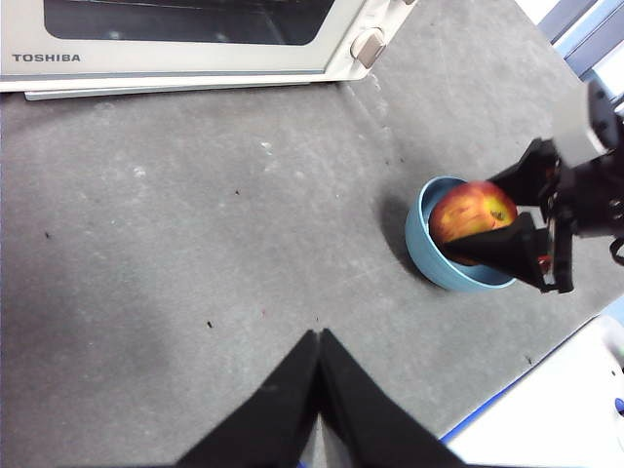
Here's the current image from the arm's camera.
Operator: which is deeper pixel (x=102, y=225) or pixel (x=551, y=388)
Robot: pixel (x=551, y=388)
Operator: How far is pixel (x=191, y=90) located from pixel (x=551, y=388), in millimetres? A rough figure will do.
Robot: 460
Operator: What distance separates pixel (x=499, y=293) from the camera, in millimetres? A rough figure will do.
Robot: 483
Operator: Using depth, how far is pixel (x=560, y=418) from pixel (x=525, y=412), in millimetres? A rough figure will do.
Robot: 46
